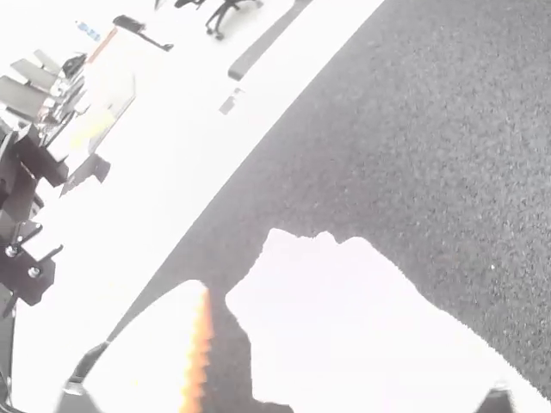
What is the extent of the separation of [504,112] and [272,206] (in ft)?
0.75

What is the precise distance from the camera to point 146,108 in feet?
3.35

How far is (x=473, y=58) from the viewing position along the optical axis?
34.3 centimetres

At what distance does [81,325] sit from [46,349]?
0.17 meters

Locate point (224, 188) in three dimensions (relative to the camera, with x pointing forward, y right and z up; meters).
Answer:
(0.517, -0.062, 0.030)

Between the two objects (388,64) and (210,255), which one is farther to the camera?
(210,255)

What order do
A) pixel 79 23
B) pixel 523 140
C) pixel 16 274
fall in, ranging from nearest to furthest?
pixel 16 274 < pixel 523 140 < pixel 79 23

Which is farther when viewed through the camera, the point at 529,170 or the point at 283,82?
the point at 283,82

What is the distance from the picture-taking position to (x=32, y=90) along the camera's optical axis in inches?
93.46

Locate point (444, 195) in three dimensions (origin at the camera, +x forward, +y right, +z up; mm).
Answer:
(303, 109, 13)

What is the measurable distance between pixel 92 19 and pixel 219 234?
13.512 ft

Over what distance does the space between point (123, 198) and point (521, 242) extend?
2.225ft

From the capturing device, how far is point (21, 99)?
7.150ft

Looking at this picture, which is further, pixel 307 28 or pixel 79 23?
pixel 79 23

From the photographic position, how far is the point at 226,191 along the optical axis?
0.51 m

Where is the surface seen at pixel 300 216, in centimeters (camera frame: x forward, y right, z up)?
(40.1, 1.6, -0.1)

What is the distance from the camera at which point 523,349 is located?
211mm

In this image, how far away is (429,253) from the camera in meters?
0.29

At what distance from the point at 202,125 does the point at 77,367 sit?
393 mm

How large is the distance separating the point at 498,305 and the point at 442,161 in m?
0.12

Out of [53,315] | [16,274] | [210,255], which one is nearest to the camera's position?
[16,274]

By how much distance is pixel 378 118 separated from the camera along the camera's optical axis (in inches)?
15.49

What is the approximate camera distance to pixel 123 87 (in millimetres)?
1349
